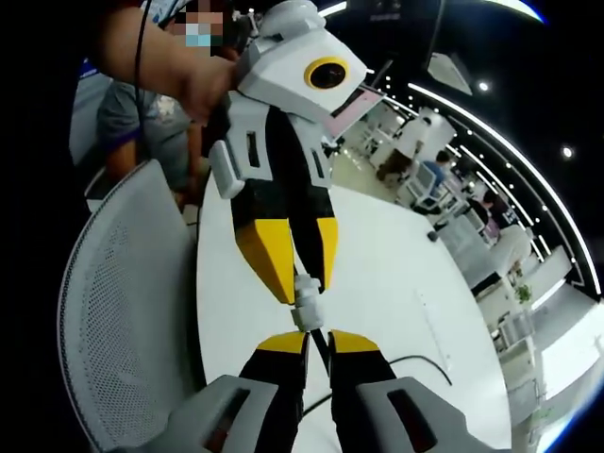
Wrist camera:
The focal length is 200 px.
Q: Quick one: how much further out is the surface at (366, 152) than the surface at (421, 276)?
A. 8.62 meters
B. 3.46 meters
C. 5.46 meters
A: B
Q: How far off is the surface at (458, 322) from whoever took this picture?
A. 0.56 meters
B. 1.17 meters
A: A
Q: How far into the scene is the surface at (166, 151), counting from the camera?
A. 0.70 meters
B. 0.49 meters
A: B
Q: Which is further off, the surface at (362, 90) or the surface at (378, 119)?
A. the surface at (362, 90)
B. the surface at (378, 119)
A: B
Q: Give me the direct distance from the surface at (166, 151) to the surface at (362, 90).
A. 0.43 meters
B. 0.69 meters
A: B
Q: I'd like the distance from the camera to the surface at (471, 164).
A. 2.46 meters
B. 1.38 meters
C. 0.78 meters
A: A
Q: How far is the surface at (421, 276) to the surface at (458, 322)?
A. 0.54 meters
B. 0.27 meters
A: B
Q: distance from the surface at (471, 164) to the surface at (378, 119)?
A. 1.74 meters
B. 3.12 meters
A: B
